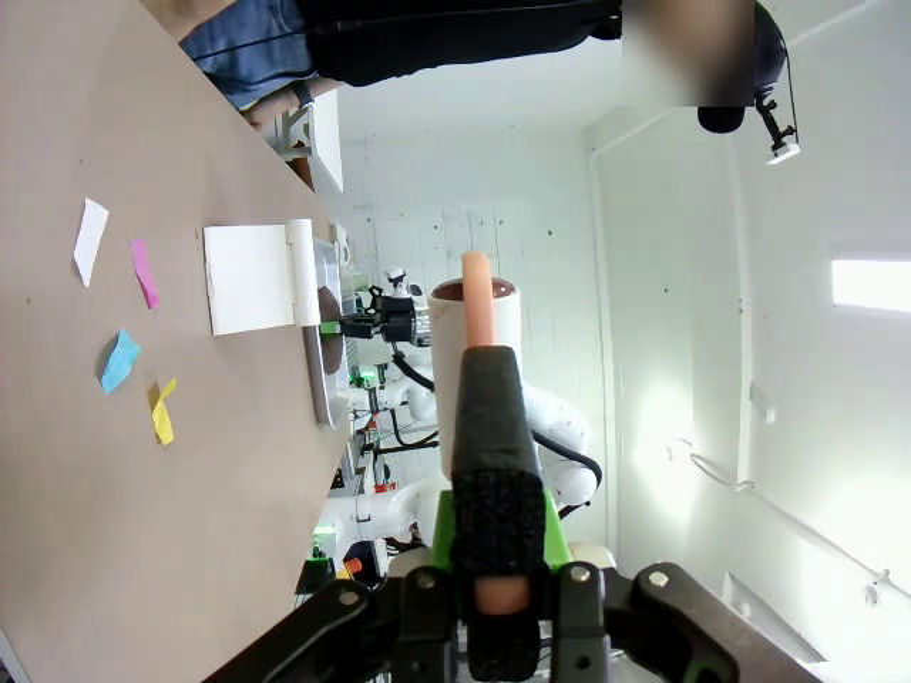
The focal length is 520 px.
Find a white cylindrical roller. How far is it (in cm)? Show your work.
Location: (299, 228)
Edge pixels: (297, 219), (308, 325)
Span in the image = √((308 - 297)² + (325 - 219)²) = 107 px
Physical span ≈ 10.6 cm
Depth = focal length · physical span / span in the image = 520 · 10.6 / 107 = 51.5 cm
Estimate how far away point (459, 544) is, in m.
0.099
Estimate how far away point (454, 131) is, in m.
3.877
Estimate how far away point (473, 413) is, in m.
0.127
